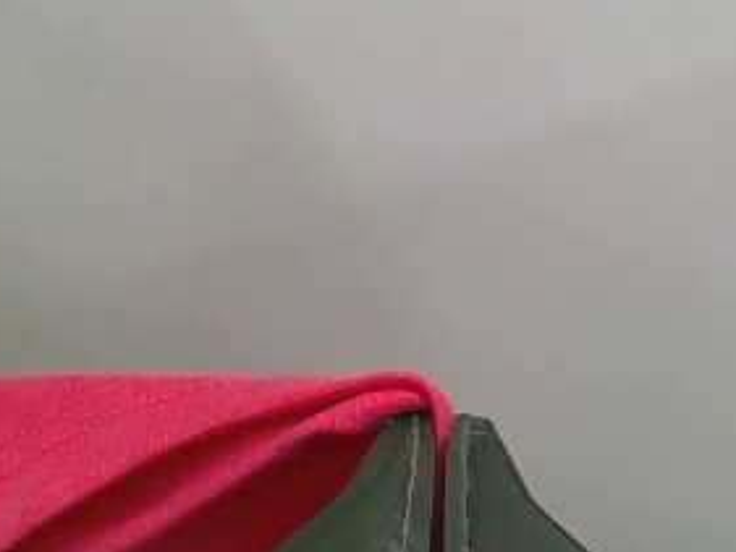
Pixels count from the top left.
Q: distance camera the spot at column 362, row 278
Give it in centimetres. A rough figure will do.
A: 86 centimetres.
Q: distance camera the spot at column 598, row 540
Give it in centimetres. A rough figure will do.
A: 86 centimetres.
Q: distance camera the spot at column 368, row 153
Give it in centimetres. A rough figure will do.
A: 82 centimetres.
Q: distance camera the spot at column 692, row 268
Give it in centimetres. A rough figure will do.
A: 75 centimetres.
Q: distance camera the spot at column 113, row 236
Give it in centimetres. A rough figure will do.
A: 93 centimetres.
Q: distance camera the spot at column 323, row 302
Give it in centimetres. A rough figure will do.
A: 88 centimetres.
